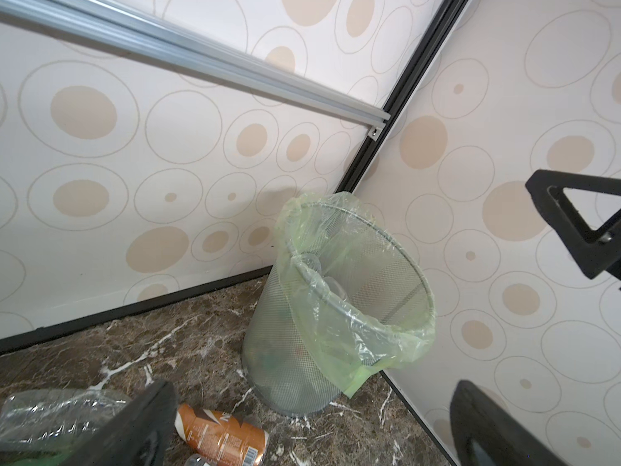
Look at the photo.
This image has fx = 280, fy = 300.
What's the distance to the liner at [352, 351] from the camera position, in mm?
313 millimeters
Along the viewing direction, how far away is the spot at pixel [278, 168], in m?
0.560 meters
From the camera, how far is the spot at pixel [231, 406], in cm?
46.2 centimeters
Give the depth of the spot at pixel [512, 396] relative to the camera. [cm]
55.3 centimeters
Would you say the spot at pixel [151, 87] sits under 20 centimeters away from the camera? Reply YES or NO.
NO
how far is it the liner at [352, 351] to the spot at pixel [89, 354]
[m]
0.406 meters
